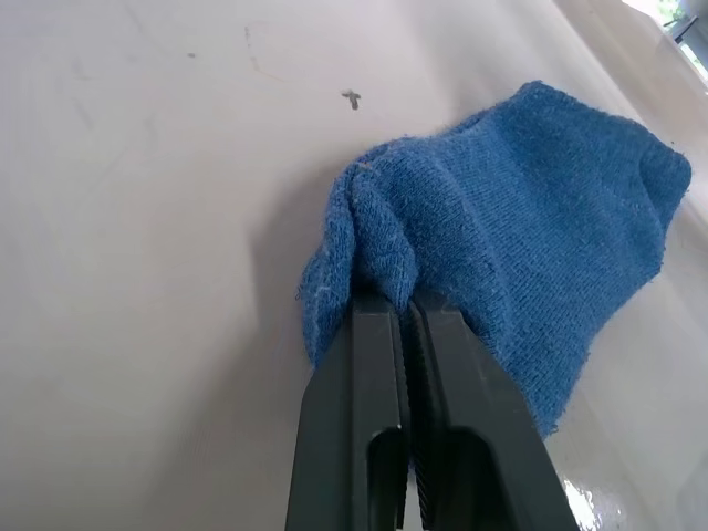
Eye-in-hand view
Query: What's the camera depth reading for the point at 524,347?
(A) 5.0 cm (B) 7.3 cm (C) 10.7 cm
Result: C
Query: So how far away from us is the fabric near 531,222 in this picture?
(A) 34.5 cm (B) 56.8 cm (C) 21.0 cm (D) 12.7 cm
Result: D
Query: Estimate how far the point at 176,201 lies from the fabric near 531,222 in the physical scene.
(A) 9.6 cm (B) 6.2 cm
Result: A
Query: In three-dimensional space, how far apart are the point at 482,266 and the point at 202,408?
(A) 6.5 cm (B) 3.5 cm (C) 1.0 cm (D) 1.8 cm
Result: A
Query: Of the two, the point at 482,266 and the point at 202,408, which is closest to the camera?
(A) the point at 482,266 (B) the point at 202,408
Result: B
